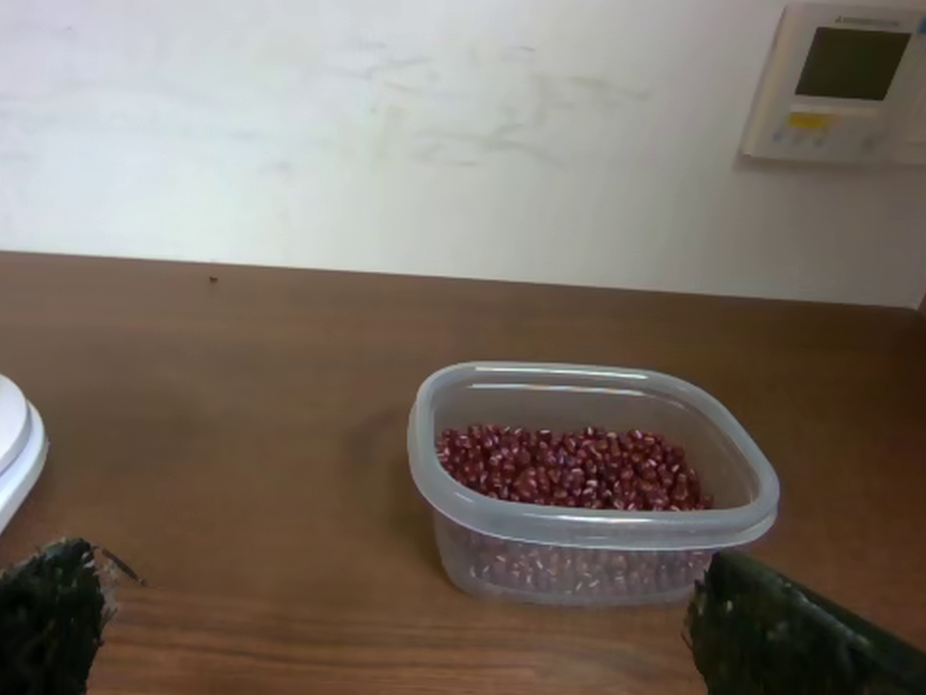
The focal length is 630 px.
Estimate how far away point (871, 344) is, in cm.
57.0
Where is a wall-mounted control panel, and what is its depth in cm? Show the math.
Pixel: (869, 80)
Edge pixels: (763, 78), (921, 89)
Size in the image = √((921 - 763)² + (89 - 78)²) = 158 px
Actual size ≈ 13.7 cm
Distance from the camera = focal length · actual size / size in the image = 630 · 13.7 / 158 = 54.6 cm
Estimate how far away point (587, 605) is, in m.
0.28
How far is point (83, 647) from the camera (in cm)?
9.1
